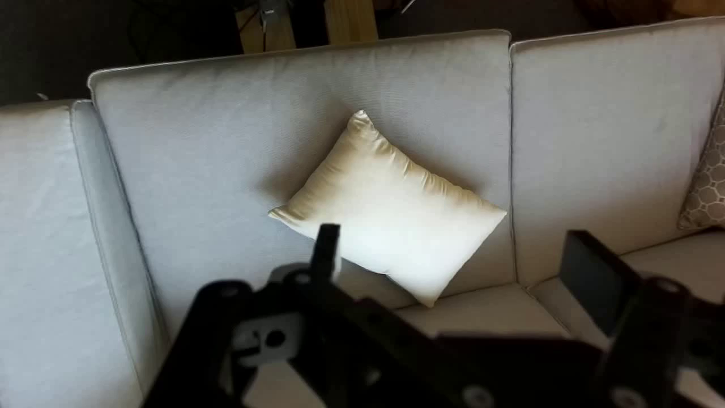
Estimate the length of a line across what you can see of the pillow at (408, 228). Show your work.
True size ≈ 36.8 cm
Edges: (319, 165), (462, 266)
Apparent size = √((462 - 319)² + (266 - 165)²) = 175 px
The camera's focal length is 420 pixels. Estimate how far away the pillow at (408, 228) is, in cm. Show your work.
Distance from the camera = focal length × true size / apparent size = 420 × 36.8 / 175 = 88.3 cm
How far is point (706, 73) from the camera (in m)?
1.094
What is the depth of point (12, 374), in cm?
73.3
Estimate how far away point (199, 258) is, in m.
0.870
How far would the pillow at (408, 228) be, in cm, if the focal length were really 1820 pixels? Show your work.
Distance from the camera = focal length × true size / apparent size = 1820 × 36.8 / 175 = 382.7 cm
